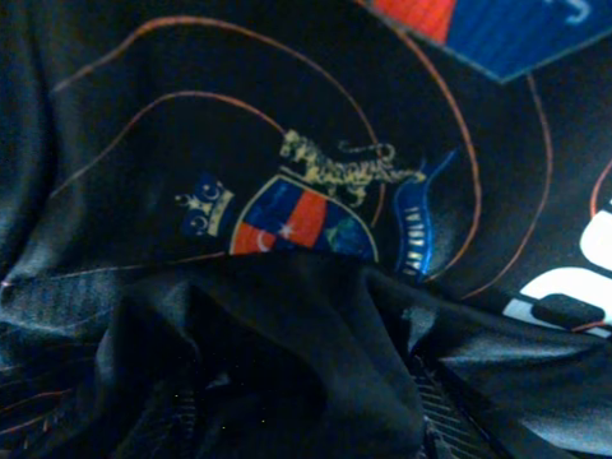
Going by the hand-eye camera, the hand must shift toward the dark garment at x=193, y=131 up.
Relative to the camera, the dark garment at x=193, y=131 sits at a depth of 6.8 centimeters.
To center on the dark garment at x=193, y=131, the arm must translate left.
